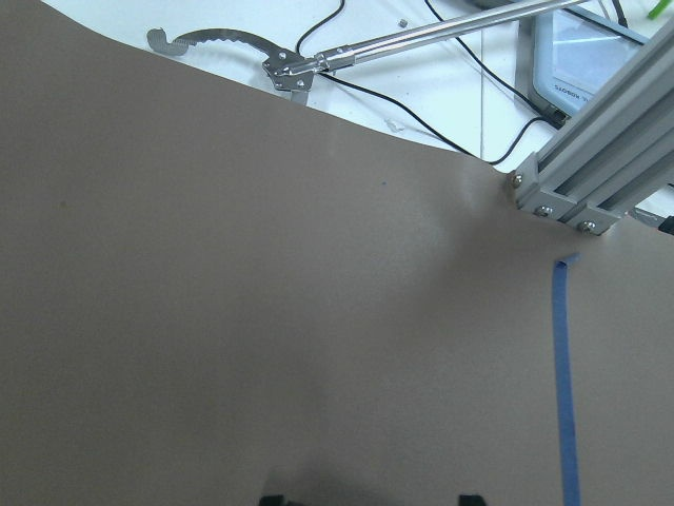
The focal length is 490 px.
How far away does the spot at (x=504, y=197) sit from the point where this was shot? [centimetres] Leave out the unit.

32.4

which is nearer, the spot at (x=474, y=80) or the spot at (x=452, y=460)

spot at (x=452, y=460)

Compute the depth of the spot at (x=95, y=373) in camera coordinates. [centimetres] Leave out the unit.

20.7

